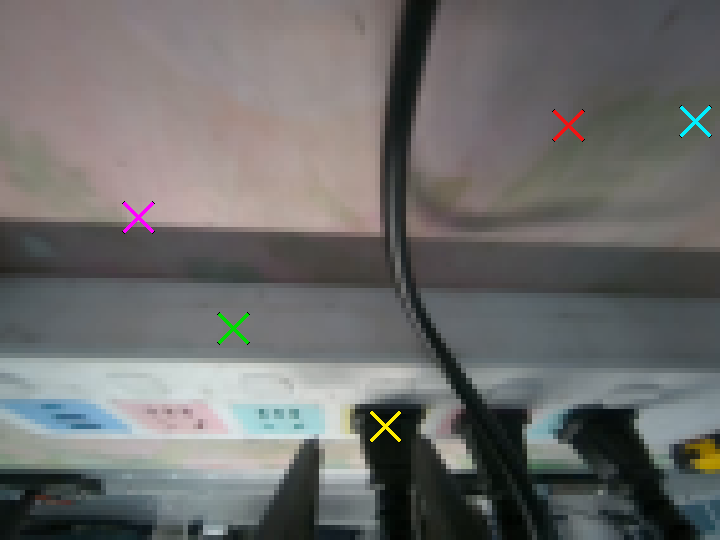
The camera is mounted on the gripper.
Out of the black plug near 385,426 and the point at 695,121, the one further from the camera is the black plug near 385,426.
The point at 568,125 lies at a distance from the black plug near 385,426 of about 4.0 inches.
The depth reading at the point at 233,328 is 3.6 inches.
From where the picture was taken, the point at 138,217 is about 3.6 inches away.
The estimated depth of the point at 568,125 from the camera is 2.9 inches.
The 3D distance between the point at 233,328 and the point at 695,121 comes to 5.1 inches.
